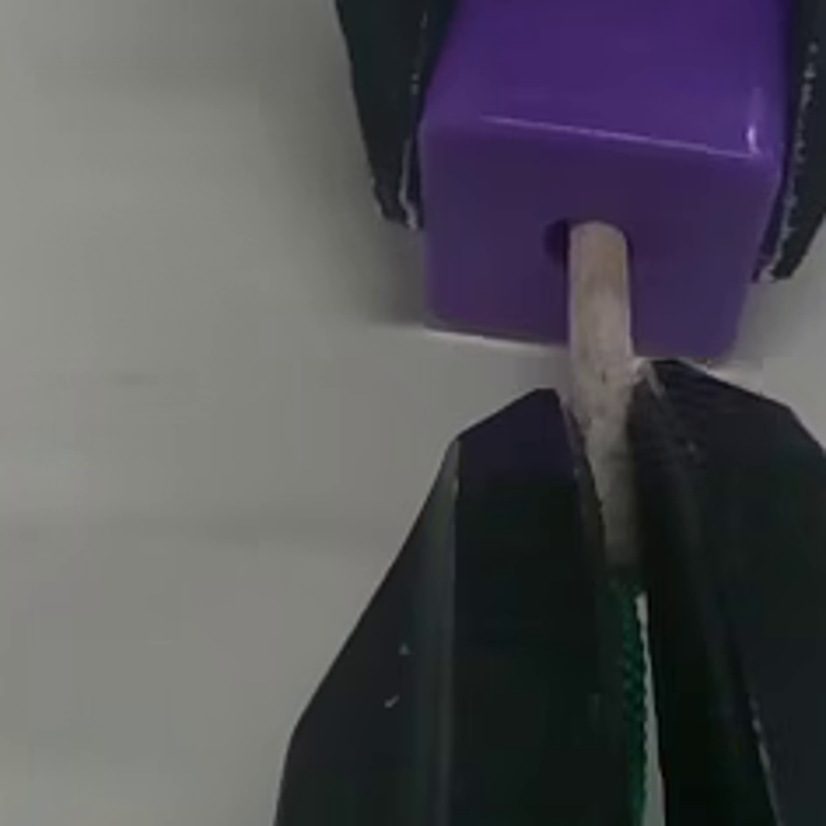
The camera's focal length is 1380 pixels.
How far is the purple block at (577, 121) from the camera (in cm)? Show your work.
Physical size ~ 2.9 cm
Endpoints: (426, 104), (784, 146)
Size in the image = sqrt((784 - 426)**2 + (146 - 104)**2) = 360 px
Depth = focal length * physical size / size in the image = 1380 * 2.9 / 360 = 11.1 cm
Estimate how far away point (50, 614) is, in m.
0.11
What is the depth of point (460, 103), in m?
0.11
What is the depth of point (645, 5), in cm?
11.7
